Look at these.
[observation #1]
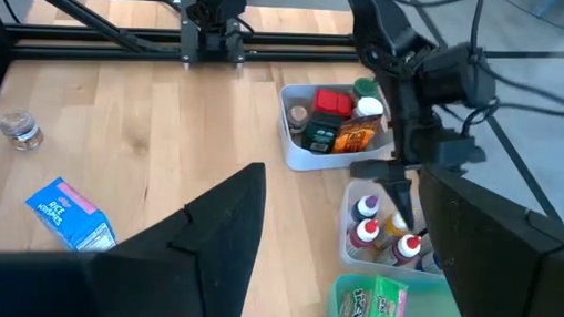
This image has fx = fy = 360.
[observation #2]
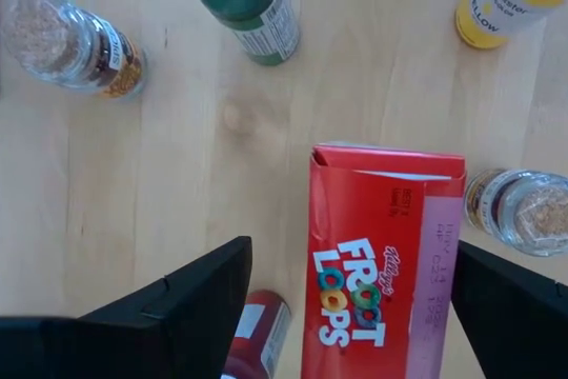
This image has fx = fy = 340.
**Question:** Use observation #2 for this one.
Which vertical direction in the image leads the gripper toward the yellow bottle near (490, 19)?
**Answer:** up

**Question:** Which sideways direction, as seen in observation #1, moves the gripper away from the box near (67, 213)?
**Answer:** right

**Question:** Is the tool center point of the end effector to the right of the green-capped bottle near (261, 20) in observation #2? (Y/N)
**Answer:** Y

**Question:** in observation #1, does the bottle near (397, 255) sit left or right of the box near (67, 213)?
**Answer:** right

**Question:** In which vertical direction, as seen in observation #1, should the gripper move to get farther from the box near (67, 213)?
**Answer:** up

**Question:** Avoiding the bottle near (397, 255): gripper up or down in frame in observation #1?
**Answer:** up

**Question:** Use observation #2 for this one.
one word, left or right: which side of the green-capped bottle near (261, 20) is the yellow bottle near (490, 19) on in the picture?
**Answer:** right

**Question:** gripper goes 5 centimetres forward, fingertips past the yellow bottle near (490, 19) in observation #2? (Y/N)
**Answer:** N

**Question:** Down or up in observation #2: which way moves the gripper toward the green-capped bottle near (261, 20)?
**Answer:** up

